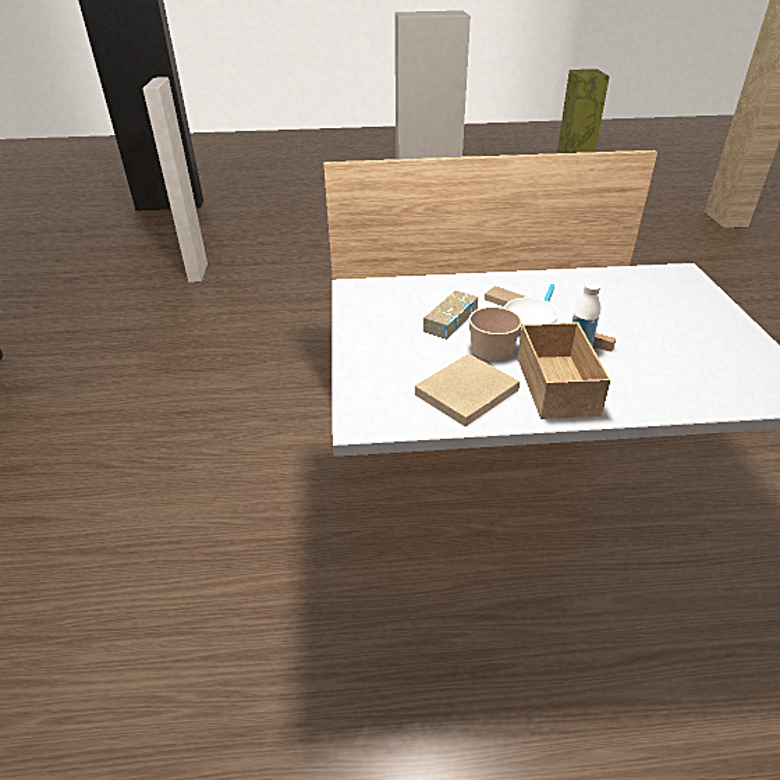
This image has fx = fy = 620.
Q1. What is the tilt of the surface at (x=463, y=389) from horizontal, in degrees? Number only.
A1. 0

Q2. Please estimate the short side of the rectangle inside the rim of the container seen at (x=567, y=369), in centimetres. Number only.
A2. 10.6

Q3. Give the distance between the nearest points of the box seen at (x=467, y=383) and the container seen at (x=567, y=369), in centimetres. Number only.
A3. 2.0

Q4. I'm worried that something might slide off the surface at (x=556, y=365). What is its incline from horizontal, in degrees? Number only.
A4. 0

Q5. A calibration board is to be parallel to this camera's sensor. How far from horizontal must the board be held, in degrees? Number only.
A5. 52

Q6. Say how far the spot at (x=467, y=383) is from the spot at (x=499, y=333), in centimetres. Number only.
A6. 12.9

